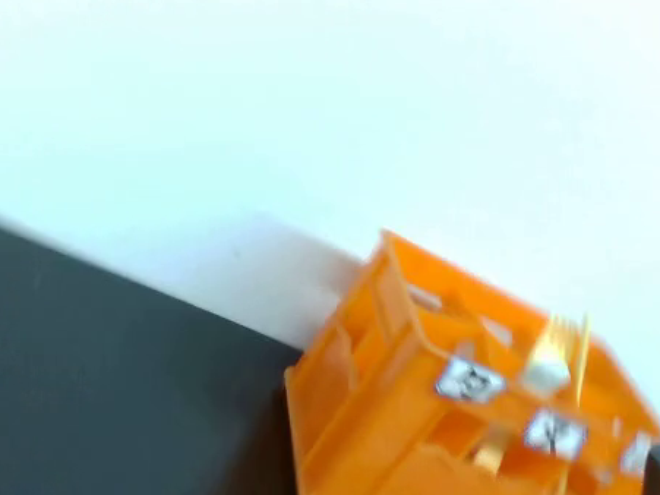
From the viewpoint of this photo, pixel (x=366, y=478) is 19.1 inches away.
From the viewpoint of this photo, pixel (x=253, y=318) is 25.0 inches away.
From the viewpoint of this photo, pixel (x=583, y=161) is 24.6 inches away.
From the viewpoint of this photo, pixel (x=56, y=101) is 20.9 inches away.
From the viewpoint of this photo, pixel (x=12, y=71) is 20.4 inches away.
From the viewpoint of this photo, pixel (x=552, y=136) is 24.0 inches away.
